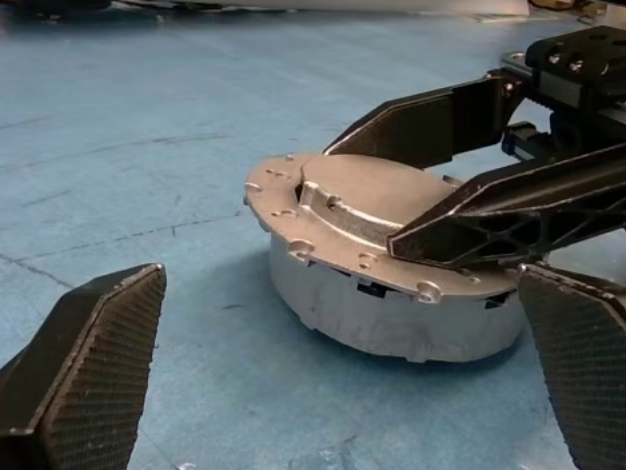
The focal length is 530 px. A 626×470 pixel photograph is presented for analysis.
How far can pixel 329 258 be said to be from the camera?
0.139 meters

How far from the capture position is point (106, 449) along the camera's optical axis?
0.073 m

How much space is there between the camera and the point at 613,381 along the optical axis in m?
0.074

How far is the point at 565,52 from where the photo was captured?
0.539 ft

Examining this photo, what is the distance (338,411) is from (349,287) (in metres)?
0.034

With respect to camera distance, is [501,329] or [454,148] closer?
[501,329]

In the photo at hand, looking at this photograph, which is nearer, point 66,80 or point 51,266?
point 51,266

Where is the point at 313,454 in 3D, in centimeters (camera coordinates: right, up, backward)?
(0.0, -5.4, -12.8)

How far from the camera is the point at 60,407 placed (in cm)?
6.1

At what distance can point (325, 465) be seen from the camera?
12.6 cm

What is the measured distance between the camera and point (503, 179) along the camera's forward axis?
5.32 inches

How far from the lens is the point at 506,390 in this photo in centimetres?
15.7

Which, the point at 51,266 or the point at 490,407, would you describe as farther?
the point at 51,266

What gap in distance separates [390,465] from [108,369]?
0.082 m

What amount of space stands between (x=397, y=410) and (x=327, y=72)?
1.196ft

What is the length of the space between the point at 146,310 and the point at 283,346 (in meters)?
0.073

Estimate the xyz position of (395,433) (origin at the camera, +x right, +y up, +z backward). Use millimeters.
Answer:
(22, -52, -138)

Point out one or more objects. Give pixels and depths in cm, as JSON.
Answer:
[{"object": "motor housing", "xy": [385, 319], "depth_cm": 14.4}]
